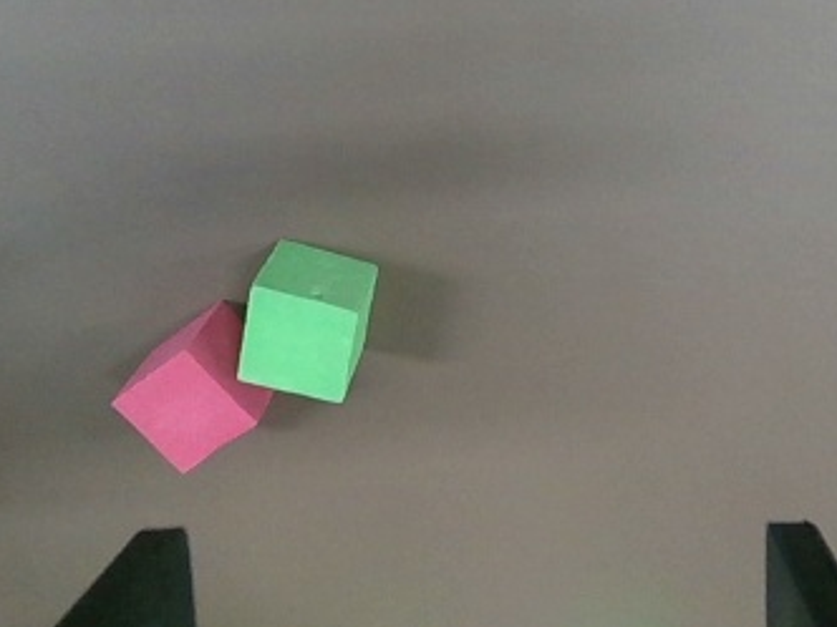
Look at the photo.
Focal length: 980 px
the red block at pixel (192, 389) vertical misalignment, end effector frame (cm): down by 9.5
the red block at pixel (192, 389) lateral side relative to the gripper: left
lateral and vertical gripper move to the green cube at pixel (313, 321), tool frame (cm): left by 10.9 / down by 5.4
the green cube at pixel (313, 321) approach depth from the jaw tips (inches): 13.9
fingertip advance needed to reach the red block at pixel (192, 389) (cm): 36.6
